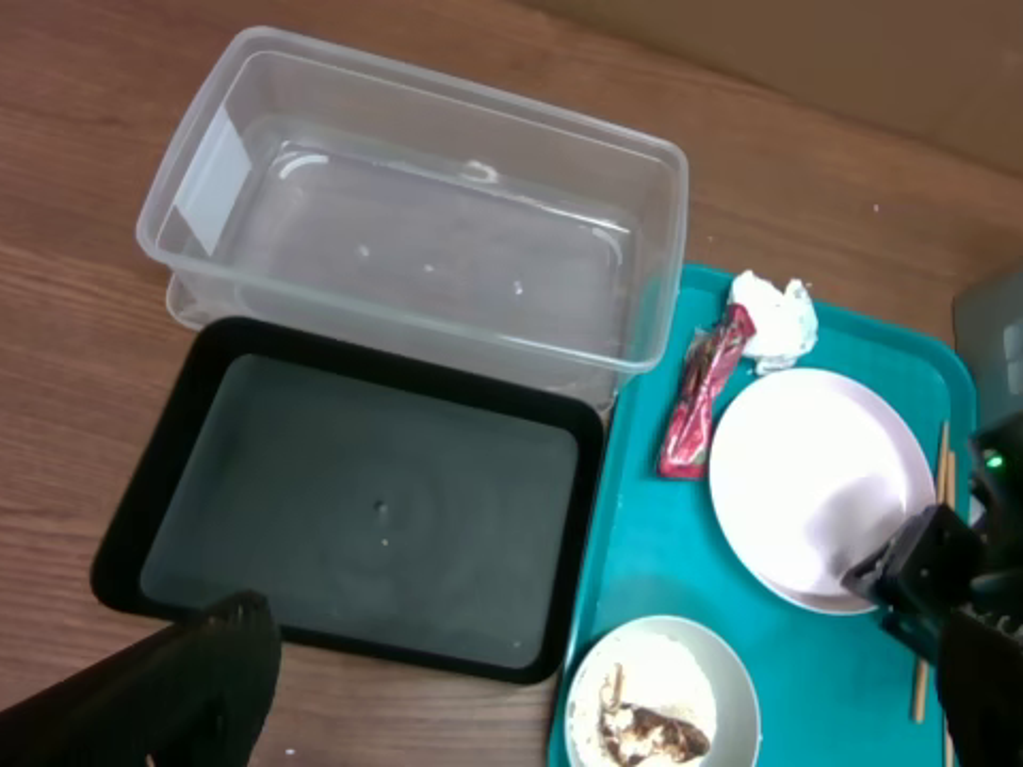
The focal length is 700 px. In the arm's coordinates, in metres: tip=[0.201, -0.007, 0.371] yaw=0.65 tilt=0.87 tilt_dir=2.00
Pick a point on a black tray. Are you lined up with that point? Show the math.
Black tray: pixel (354, 501)
Spot straight below the gripper: (455, 657)
Gap right in the image: about -0.074 m
Gap up in the image: about 0.094 m
Image right, in the arm's axes = (cos(yaw), sin(yaw)) = (cos(0.65), sin(0.65)) = (0.796, 0.605)
Image up, in the arm's axes = (-sin(yaw), cos(yaw)) = (-0.605, 0.796)
Move = gap right * image right + gap up * image up = -0.074 * (0.796, 0.605) + 0.094 * (-0.605, 0.796) = (-0.116, 0.030) m
Target = tip + move = (0.201, -0.007) + (-0.116, 0.030) = (0.085, 0.023) m
Length of the move = sqrt((-0.116)^2 + 0.030^2) = 0.120 m
Lined up (within 0.02 m)? 0.120 >= 0.02, so no
